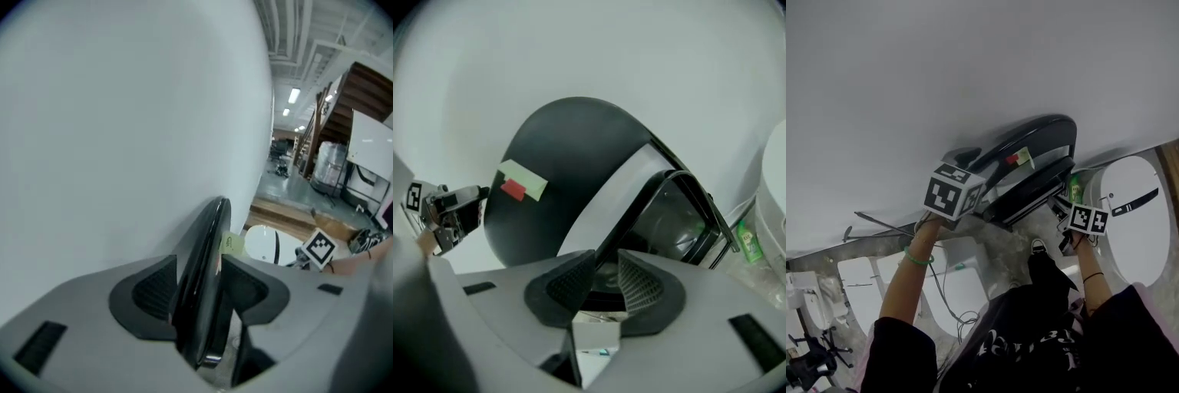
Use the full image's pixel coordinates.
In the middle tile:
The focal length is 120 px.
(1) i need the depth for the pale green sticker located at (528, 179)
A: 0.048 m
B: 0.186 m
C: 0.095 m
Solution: B
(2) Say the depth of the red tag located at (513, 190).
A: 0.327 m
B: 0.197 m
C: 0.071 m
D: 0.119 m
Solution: B
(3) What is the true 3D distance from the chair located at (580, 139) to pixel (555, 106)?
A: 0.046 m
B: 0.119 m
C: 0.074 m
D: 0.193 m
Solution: C
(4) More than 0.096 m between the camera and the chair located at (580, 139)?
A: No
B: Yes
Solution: B
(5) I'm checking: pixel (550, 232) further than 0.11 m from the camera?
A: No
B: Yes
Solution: B
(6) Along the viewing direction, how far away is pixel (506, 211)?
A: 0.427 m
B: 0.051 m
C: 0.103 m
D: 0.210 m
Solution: D
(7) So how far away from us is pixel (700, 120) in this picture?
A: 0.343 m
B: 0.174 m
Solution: B
